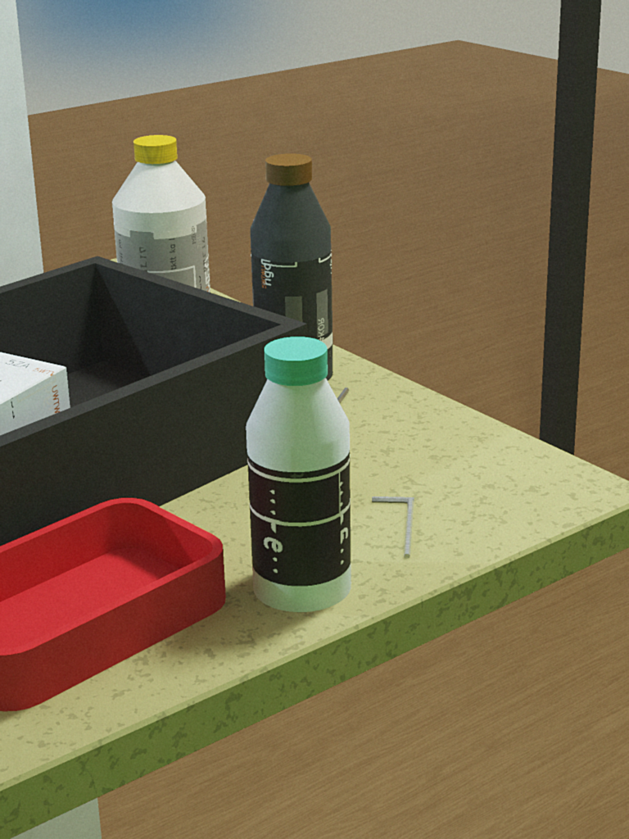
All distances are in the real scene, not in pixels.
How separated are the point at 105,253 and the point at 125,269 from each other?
3.24m

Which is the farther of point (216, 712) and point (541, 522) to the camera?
point (541, 522)

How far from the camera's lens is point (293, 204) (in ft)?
3.09

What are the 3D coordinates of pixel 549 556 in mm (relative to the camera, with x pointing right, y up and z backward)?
(128, -75, -799)

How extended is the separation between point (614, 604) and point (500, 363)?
1044 millimetres

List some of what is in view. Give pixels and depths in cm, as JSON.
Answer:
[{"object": "hex key", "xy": [408, 518], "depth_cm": 81.4}]

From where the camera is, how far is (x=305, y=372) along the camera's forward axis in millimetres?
692

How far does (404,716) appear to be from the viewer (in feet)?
7.14

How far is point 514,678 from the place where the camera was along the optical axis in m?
2.26

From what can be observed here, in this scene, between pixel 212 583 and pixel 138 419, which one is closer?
pixel 212 583

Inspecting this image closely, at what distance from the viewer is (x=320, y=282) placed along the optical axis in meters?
0.96

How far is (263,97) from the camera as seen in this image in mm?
5952

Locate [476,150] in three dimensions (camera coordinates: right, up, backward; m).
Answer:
(0.565, 0.940, -5.133)

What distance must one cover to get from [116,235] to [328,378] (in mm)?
192

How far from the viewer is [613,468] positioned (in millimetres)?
2895

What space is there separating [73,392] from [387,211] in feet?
11.76

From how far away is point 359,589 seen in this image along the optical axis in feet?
2.47

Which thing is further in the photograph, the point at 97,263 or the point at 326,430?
the point at 97,263
